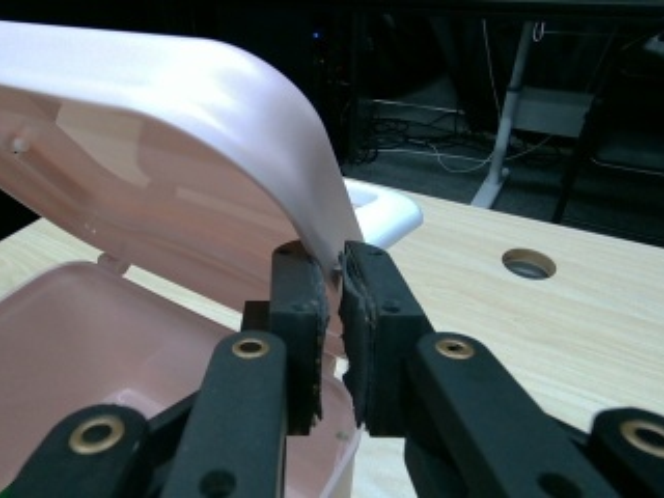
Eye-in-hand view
Distance (the point at <426, 345>, the point at <169, 285>) (centimeters) = 41.6
camera range to the point at <326, 216> (centimeters) = 9.9
the point at <233, 146> vs the point at <380, 75> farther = point at <380, 75>
the point at <426, 345> depth from viewpoint (centimeters) = 6.9
the point at <233, 146> / the point at <380, 75> distance (centimeters) = 228.8
depth to the point at <648, 241> (centimeters) = 152.0
the point at <191, 343> distance to camera (centimeters) = 26.0
